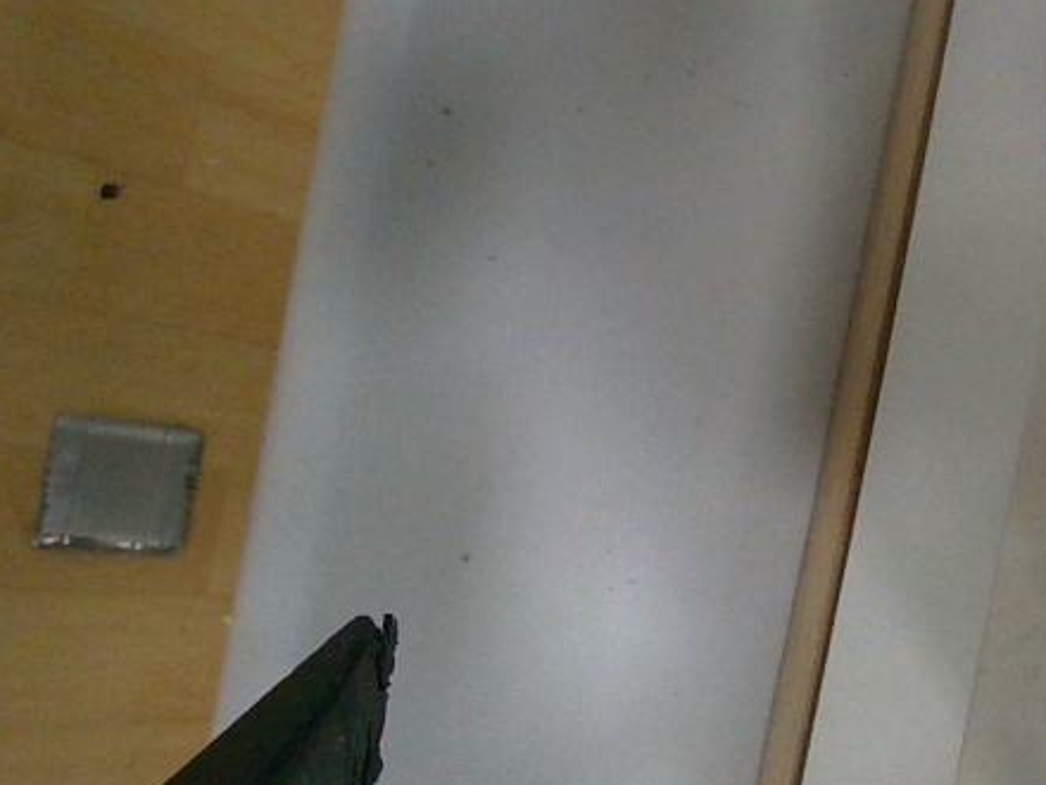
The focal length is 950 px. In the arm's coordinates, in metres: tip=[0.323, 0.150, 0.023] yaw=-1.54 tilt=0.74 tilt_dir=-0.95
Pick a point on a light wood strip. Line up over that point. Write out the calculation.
Light wood strip: pixel (861, 422)
Where the gripper would land: (304, 429)
Error right in the image ≈ 0.172 m
Error up in the image ≈ -0.009 m
Image right, in the arm's axes = (cos(yaw), sin(yaw)) = (cos(-1.54), sin(-1.54)) = (0.031, -1.000)
Image up, in the arm's axes = (-sin(yaw), cos(yaw)) = (1.000, 0.031)
Move = error right × image right + error up × image up = 0.172 × (0.031, -1.000) + (-0.009) × (1.000, 0.031) = (-0.004, -0.172) m
Target = tip + move = (0.323, 0.150) + (-0.004, -0.172) = (0.319, -0.022) m
Length of the move = √((-0.004)² + (-0.172)²) = 0.172 m
Lined up before moving (within 0.02 m)? 0.172 ≥ 0.02, so no
